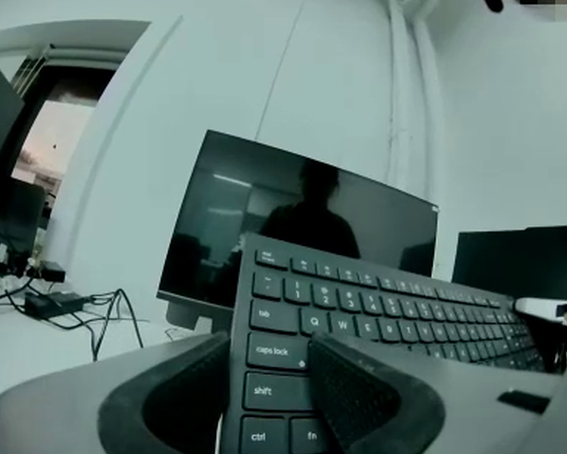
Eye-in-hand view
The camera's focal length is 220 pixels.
<question>Does the keyboard seen at (398, 304) sit beyond the 0.06 m mark from the camera?</question>
<answer>Yes.</answer>
<question>What's the depth to the spot at (240, 344)?</question>
<answer>0.09 m.</answer>
<question>distance the keyboard seen at (398, 304) and the spot at (392, 246)</question>
<answer>0.42 m.</answer>
<question>Can you estimate how far the spot at (175, 202) is from the spot at (122, 252)?</question>
<answer>0.22 m.</answer>
<question>Give the depth of the spot at (100, 158) relative to the camera.</question>
<answer>0.56 m.</answer>
